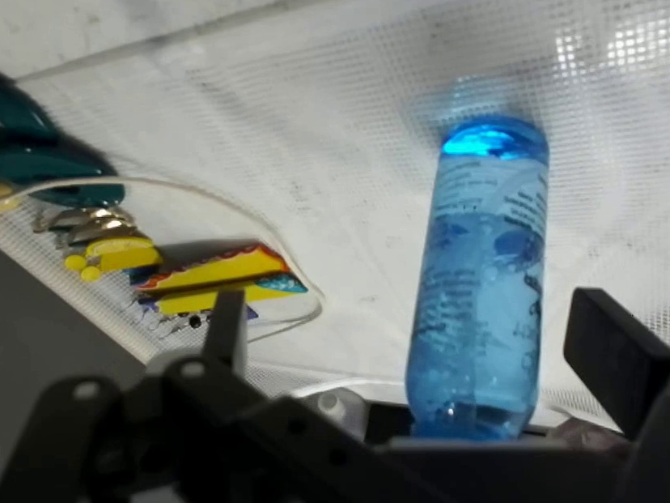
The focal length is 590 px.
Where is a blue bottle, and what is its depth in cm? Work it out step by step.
Position in the image: (482, 273)
Endpoints: (420, 273), (542, 280)
Apparent size = √((542 − 420)² + (280 − 273)²) = 122 px
Actual size ≈ 3.0 cm
Depth = focal length × actual size ÷ apparent size = 590 × 3.0 ÷ 122 = 14.5 cm
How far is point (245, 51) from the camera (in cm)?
17.0
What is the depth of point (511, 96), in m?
0.16
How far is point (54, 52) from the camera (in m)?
0.19
